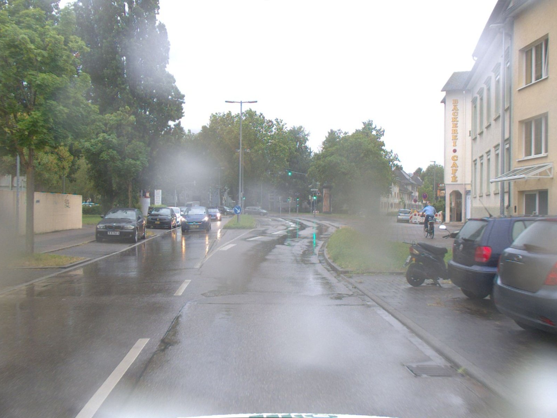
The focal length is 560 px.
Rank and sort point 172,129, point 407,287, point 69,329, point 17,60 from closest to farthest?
point 69,329 < point 407,287 < point 17,60 < point 172,129

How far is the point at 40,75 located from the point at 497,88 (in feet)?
69.8

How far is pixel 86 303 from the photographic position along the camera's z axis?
897 centimetres

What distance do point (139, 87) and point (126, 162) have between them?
29020 millimetres

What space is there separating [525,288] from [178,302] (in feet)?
16.9

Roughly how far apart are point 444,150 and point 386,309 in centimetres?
4887

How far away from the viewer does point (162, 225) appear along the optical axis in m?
38.3

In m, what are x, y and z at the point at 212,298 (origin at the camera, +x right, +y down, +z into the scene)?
(-1.11, 1.43, 9.37)

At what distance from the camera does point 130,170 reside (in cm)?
2806

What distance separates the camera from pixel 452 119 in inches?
2154

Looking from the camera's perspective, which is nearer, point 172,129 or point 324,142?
point 172,129

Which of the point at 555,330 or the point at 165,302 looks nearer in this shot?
the point at 555,330

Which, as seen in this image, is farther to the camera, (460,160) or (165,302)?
(460,160)

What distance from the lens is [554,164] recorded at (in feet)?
64.6

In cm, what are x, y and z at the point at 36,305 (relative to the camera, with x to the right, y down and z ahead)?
(-652, 247, 1498)

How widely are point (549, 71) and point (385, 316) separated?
15800 mm

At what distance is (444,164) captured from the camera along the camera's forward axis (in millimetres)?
60768

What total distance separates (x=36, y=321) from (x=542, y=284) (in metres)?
13.2

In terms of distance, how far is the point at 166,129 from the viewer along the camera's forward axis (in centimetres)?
6296

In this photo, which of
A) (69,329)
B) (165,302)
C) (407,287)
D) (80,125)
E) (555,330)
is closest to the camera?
(555,330)

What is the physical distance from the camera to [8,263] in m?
14.0

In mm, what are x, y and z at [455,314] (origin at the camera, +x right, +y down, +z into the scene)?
(2598, 1477, 8355)

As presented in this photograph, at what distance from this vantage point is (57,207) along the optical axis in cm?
2872
